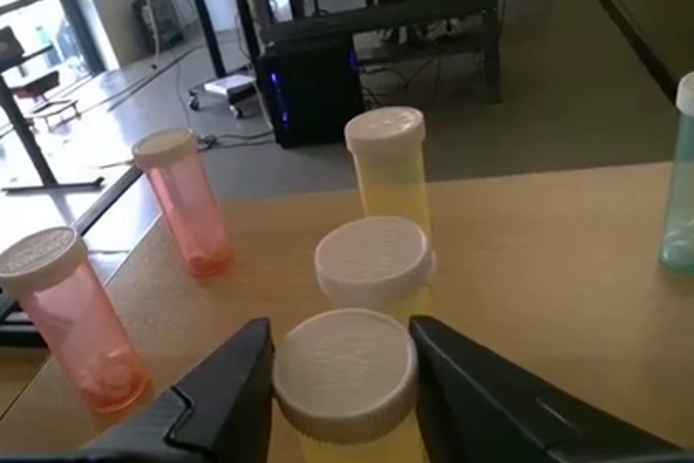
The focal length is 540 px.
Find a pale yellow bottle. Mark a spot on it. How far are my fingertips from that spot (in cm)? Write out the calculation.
Where the fingertips would meet: pixel (350, 338), depth ~ 10.9 cm
Pale yellow bottle: pixel (344, 367), depth ~ 9.6 cm
Forward = object depth - fingertip depth = 9.6 - 10.9 = -1.3 cm
Right of the fingertips ~ -0.2 cm
Down from the fingertips ~ 0.3 cm
Total distance = sqrt(forward**2 + right**2 + down**2) = sqrt((-1.3)**2 + (-0.2)**2 + 0.3**2) = 1.3 cm
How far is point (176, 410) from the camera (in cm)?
6.7
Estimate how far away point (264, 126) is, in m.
3.15
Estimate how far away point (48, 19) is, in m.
4.51
